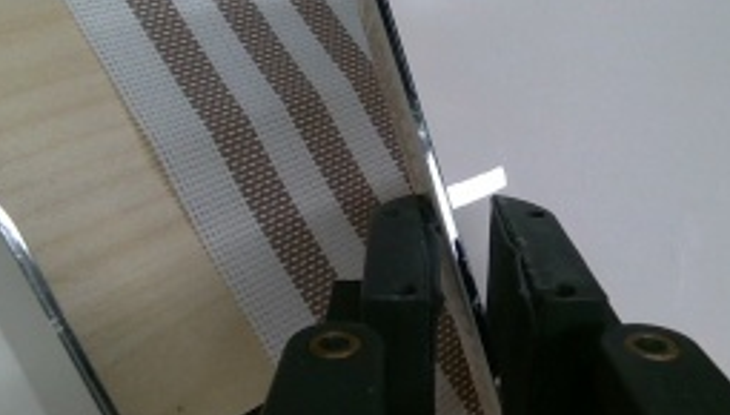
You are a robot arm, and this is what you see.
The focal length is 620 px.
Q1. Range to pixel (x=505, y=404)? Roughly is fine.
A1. I'd say 3in.

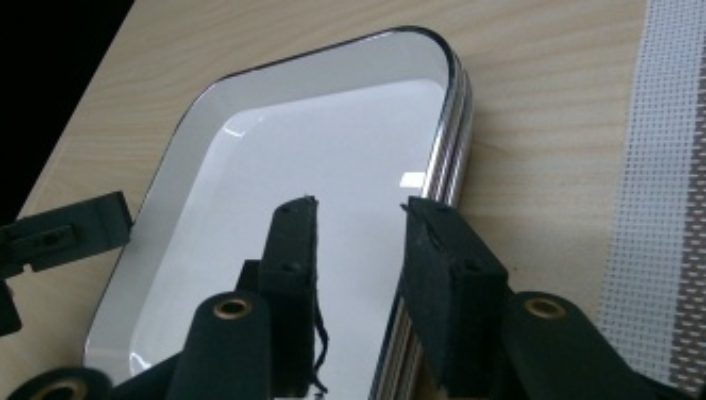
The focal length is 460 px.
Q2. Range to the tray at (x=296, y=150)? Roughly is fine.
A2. I'd say 8in.

